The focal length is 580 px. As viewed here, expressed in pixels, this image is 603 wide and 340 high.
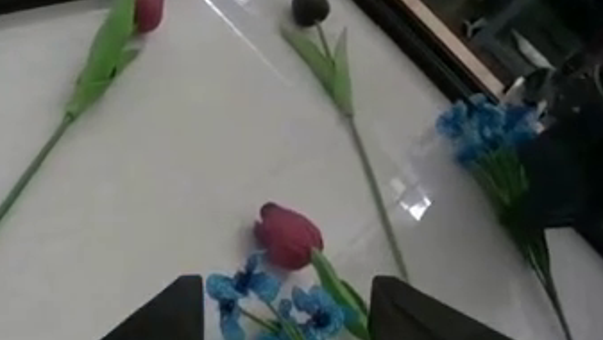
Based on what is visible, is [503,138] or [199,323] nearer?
[199,323]

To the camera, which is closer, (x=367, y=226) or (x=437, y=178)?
(x=367, y=226)

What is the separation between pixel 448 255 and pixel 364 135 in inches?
5.10

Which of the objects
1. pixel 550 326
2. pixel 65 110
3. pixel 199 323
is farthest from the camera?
pixel 550 326

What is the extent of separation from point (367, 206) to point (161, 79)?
19.1 centimetres

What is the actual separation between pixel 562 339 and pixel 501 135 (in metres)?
0.205

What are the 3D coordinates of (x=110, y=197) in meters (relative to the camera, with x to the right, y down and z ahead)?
(-0.112, 0.016, 0.328)

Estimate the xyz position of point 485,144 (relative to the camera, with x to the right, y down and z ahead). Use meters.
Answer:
(0.187, -0.026, 0.619)

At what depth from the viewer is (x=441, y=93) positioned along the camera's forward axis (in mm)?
701

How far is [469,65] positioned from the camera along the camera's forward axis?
31.11 inches

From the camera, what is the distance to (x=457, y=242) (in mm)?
524

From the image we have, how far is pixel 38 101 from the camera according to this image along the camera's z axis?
34.0cm

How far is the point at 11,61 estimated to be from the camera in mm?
346

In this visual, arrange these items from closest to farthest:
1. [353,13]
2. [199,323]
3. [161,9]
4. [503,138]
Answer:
1. [199,323]
2. [161,9]
3. [503,138]
4. [353,13]

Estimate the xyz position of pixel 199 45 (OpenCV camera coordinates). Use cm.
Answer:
(-8.4, -10.1, 47.5)

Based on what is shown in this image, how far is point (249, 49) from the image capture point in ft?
1.697

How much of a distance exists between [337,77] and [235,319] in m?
0.314

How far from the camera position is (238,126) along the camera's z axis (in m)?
0.442

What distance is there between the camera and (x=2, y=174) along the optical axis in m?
0.295

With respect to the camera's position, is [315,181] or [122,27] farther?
[315,181]

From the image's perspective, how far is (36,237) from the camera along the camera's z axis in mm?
284

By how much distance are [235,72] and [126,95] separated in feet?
0.386
